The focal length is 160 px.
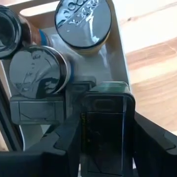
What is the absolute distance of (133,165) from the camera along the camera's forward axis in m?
0.101

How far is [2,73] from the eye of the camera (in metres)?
0.240

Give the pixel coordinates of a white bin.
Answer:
(119, 54)

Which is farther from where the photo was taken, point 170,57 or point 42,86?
point 170,57

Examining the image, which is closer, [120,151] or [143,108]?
[120,151]

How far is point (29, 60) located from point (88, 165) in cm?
9.0

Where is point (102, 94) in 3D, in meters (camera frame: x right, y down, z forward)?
(0.008, 0.003, 0.090)

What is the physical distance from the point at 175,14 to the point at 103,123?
0.220 meters

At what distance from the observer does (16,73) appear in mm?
132

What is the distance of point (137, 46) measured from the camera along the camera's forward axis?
0.236m

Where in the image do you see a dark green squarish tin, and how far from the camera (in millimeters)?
[104, 123], 91 millimeters

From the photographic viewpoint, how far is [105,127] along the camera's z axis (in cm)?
9.1

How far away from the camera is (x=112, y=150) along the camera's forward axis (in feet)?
0.301

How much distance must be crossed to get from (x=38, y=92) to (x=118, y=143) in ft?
0.258

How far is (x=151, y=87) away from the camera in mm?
245

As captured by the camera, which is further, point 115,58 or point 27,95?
point 115,58

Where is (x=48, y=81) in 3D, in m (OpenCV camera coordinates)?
(-0.033, -0.006, 0.131)

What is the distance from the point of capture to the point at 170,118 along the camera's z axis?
9.93 inches

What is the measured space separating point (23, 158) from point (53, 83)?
0.329 feet
